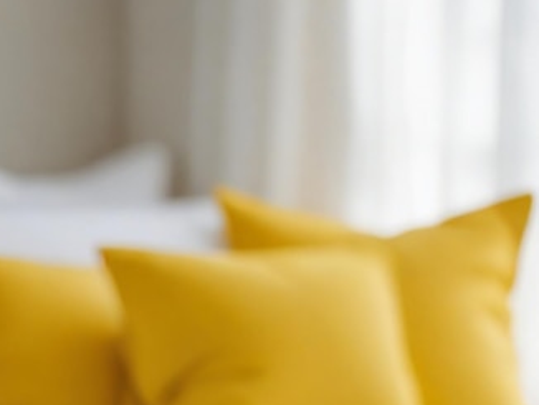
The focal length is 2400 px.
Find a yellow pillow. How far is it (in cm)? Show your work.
Pixel: (271, 354)
Edges: (126, 314), (417, 397)
Size in pixels = sqrt((417 - 126)^2 + (397 - 314)^2) = 303 px
True size: about 34.7 cm
Depth = focal length * true size / size in pixels = 2400 * 34.7 / 303 = 274.9 cm
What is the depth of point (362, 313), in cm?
276.7
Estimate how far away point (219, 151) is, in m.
3.47
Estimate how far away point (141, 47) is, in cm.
357.8
